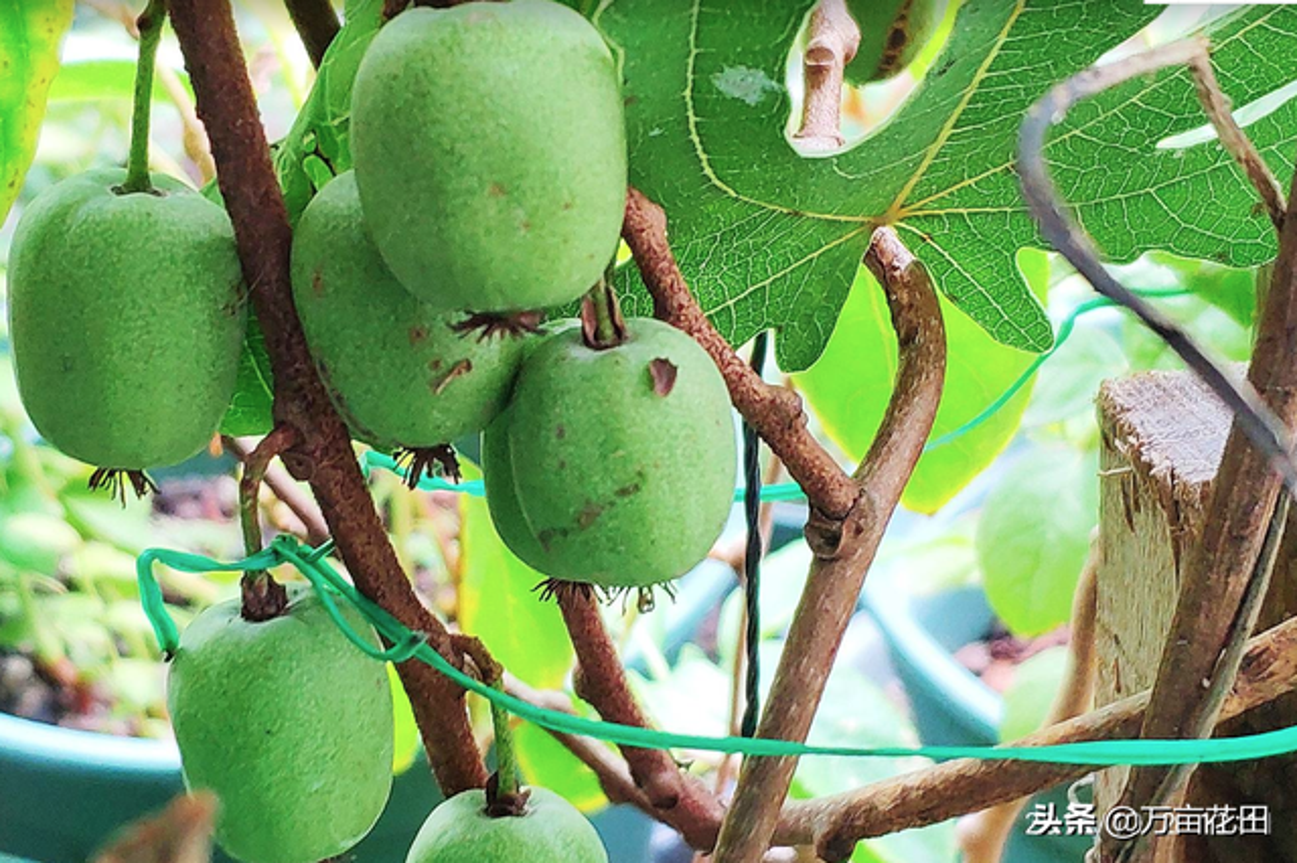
Question: The fruit stem at (x=250, y=523) — how long is it?
Answer: Somewhere around 0.023 m.

Question: Need to know how long the green kiwi fruit at (x=390, y=337) is before moving on.
Answer: I'd guess 0.030 m.

Question: Depth of the thin twig at (x=736, y=371) from the viewer?
Answer: 0.238 m or so.

Question: The green kiwi fruit at (x=390, y=337) is how far from the camera?
Answer: 0.222 m or so.

